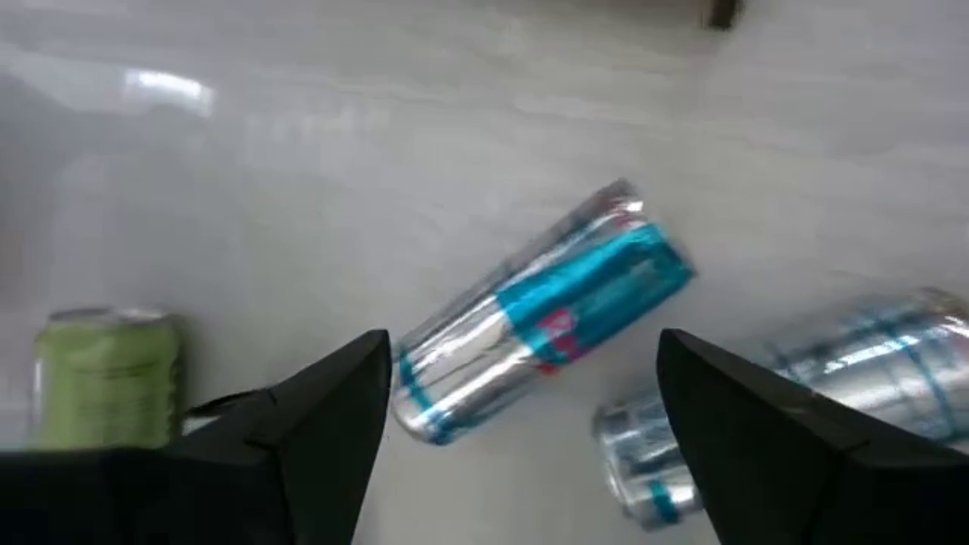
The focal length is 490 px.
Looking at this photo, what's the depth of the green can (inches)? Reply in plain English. It's roughly 9.8 inches from the lens.
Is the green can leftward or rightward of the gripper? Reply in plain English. Should be left.
